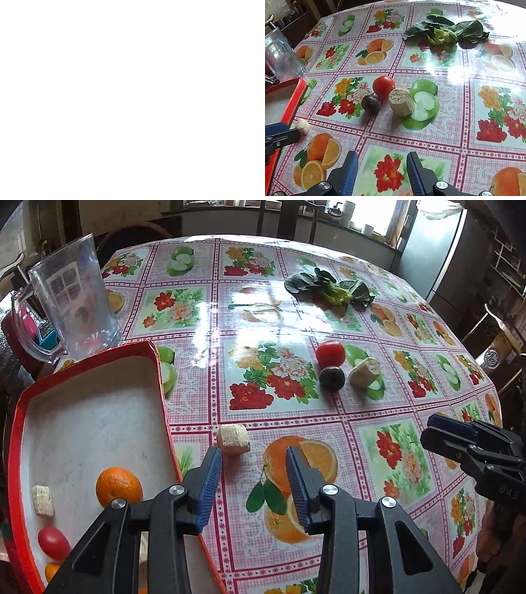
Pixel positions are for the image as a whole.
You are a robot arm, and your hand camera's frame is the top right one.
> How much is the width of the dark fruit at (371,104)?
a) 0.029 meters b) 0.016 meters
a
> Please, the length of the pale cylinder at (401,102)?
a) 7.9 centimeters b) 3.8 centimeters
b
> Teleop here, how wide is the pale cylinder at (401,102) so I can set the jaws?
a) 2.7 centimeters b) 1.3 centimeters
a
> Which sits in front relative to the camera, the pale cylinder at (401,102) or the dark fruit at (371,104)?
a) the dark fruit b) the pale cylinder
b
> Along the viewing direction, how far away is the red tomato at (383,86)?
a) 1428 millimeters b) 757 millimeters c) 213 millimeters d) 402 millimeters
c
